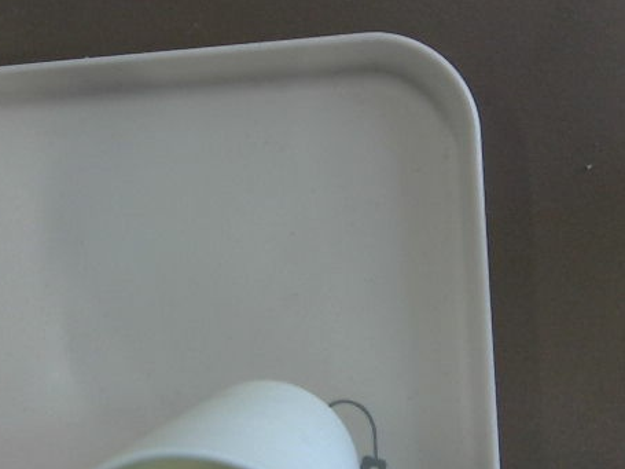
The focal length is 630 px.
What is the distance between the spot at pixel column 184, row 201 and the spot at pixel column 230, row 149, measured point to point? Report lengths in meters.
The actual distance between the spot at pixel column 184, row 201 and the spot at pixel column 230, row 149 is close to 0.025 metres.
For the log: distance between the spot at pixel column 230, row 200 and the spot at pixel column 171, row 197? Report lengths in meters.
Measured in 3D, the distance from the spot at pixel column 230, row 200 to the spot at pixel column 171, row 197 is 0.022 metres.
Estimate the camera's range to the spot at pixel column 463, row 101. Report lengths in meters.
From where the picture was taken, the spot at pixel column 463, row 101 is about 0.204 metres away.
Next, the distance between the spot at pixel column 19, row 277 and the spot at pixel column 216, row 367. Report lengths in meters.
The spot at pixel column 19, row 277 and the spot at pixel column 216, row 367 are 0.081 metres apart.
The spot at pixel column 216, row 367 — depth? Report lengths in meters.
The z-distance from the camera to the spot at pixel column 216, row 367 is 0.226 metres.
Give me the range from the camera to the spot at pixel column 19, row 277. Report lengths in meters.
Relative to the camera, the spot at pixel column 19, row 277 sits at a depth of 0.235 metres.
